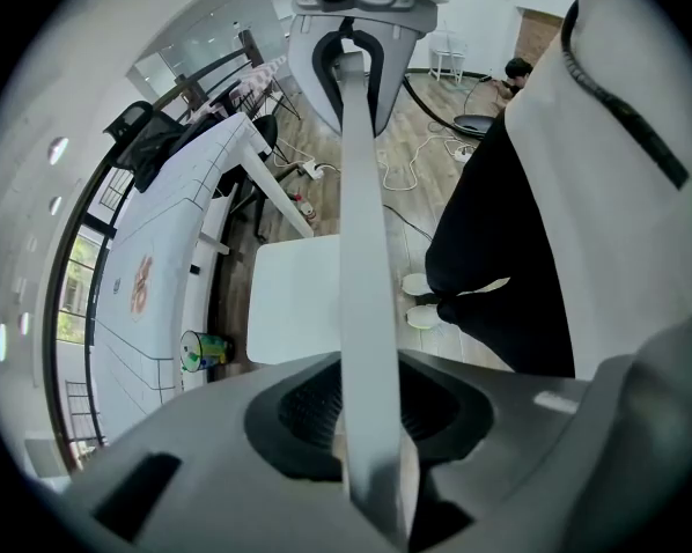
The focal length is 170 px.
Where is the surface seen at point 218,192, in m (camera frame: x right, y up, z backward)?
(-0.669, 0.426, -0.748)

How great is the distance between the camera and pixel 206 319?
3.286 ft

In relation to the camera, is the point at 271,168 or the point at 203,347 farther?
the point at 271,168

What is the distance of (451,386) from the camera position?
0.218ft

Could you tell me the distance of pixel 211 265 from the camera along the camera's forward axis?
108.7 centimetres

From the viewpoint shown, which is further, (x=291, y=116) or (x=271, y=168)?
(x=291, y=116)

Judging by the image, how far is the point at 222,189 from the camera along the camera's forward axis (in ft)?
2.364

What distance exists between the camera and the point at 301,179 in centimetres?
123.7

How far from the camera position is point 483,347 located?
69.6 cm

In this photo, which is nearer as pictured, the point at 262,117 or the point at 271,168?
the point at 262,117

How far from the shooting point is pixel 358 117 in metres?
0.095

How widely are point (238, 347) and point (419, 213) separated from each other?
1386 millimetres

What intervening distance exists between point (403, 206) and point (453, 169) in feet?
1.693

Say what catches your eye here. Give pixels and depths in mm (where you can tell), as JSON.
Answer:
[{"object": "green cup", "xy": [204, 348], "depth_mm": 779}, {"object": "rail", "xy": [360, 264]}]

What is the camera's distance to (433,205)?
949 millimetres

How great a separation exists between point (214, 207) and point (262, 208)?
0.577 m

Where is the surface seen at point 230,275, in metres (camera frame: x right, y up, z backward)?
(-0.818, -0.001, -1.133)

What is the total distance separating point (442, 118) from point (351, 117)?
1.953m
